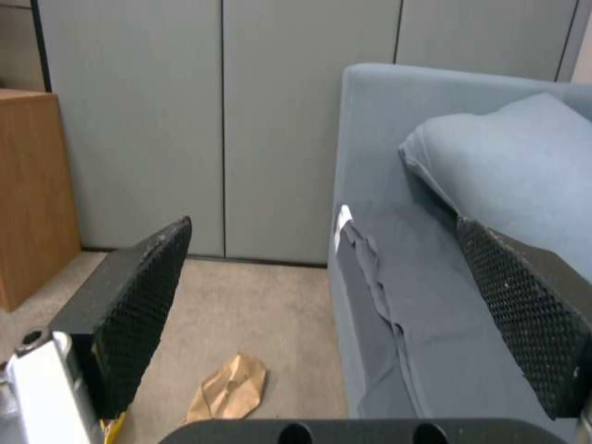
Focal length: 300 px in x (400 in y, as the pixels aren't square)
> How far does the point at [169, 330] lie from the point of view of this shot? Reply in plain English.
The z-distance from the camera to the point at [169, 330] is 830 mm.
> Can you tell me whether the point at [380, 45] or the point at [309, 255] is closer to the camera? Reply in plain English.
Of the point at [380, 45] and the point at [309, 255], the camera is closer to the point at [380, 45].
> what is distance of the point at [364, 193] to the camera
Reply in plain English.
The point at [364, 193] has a depth from the camera of 884 mm.
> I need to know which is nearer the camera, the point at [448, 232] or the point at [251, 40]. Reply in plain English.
Looking at the point at [448, 232] and the point at [251, 40], the camera sits closer to the point at [448, 232].
